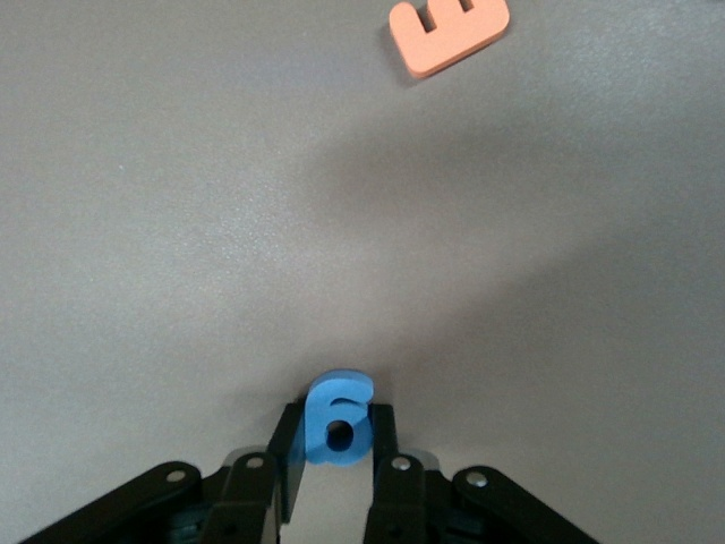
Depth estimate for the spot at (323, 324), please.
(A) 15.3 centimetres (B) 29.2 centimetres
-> A
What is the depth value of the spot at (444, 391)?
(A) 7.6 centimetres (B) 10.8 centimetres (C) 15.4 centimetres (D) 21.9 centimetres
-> C
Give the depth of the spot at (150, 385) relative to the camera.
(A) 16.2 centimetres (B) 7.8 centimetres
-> A
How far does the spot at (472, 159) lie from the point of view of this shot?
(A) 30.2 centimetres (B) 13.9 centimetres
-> B
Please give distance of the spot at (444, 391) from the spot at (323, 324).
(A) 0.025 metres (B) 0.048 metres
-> B
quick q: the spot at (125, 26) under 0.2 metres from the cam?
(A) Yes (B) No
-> A
